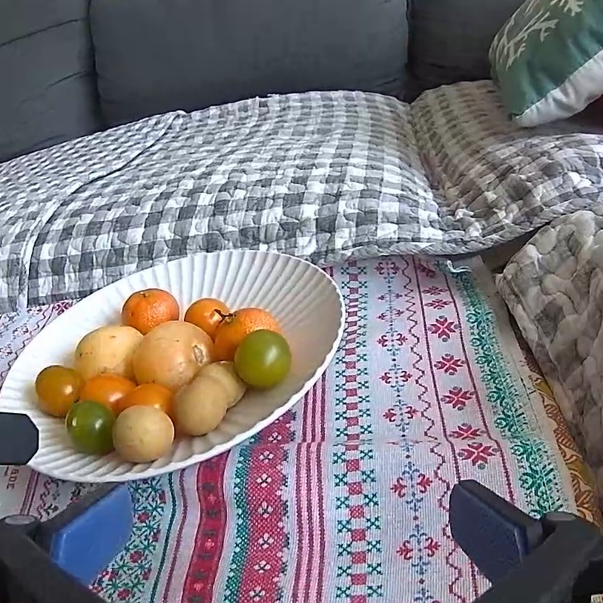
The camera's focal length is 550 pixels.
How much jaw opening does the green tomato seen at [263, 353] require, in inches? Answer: 1.1 inches
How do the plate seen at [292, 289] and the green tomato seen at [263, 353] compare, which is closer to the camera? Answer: The green tomato
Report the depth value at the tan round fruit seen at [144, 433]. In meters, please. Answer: 0.234 meters
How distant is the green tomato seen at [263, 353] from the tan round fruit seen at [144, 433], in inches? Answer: 2.8 inches
